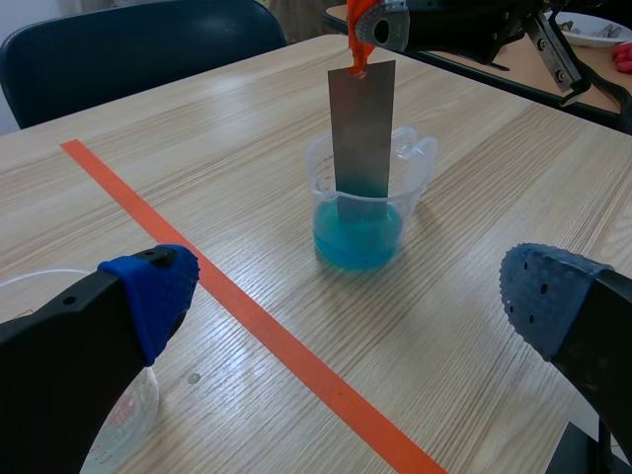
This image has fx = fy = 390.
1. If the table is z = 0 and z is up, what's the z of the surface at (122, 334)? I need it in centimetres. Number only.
17.1
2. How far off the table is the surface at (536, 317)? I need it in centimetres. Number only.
17.0
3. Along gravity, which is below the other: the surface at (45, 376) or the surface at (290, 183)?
surface at (290, 183)
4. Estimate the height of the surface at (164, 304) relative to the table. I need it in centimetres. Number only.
16.6
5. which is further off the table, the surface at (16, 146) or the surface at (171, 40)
surface at (171, 40)
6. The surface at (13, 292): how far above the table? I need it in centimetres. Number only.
8.1
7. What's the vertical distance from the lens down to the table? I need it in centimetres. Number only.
24.9
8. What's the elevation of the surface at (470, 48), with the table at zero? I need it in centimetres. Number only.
17.3
